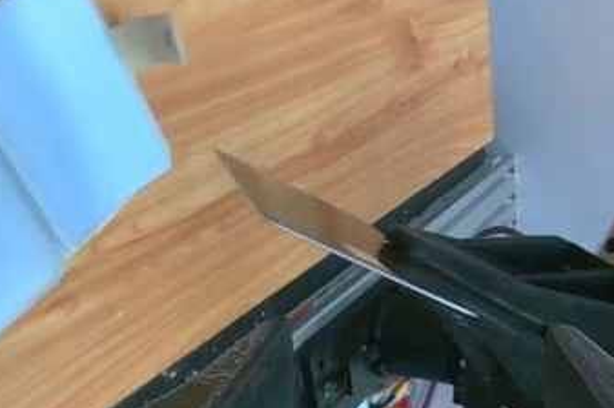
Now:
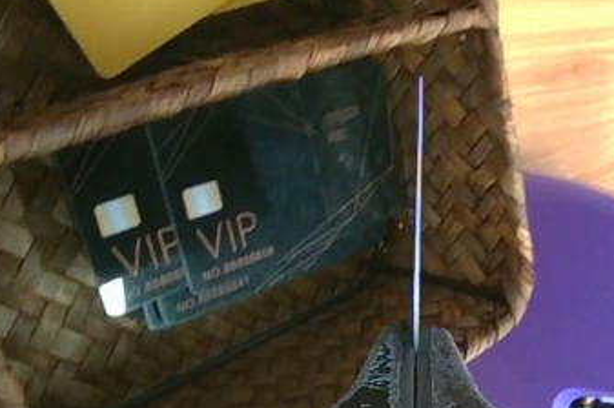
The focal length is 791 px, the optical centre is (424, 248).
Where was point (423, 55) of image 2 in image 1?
out of view
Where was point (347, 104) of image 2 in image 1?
out of view
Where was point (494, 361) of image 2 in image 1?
out of view
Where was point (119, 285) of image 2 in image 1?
out of view
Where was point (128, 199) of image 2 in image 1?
out of view
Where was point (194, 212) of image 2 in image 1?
out of view
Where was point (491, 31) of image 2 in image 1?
out of view
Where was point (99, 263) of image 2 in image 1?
out of view
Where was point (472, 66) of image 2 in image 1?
out of view
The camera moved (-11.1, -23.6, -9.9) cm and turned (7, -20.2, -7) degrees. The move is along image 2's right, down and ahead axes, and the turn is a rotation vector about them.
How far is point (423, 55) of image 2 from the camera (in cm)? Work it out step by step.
Match in image 1: out of view, so can't triangulate
Estimated depth: about 25.3 cm
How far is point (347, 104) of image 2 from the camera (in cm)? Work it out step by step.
Match in image 1: out of view, so can't triangulate
Estimated depth: about 25.7 cm
